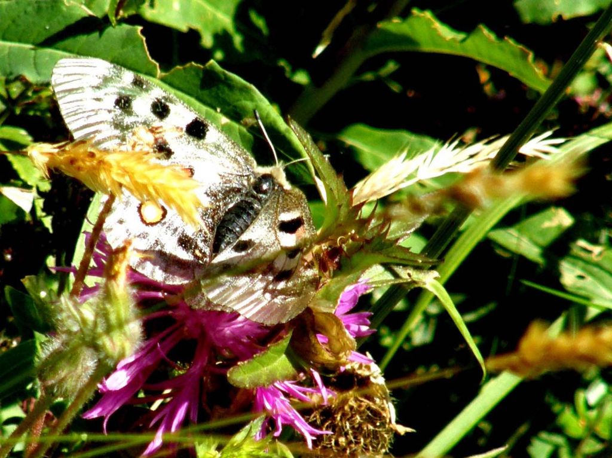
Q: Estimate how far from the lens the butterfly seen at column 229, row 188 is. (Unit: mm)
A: 260 mm
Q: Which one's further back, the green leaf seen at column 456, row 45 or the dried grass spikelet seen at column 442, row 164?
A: the green leaf
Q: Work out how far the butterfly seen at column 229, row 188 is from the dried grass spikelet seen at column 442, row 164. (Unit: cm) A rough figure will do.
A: 5 cm
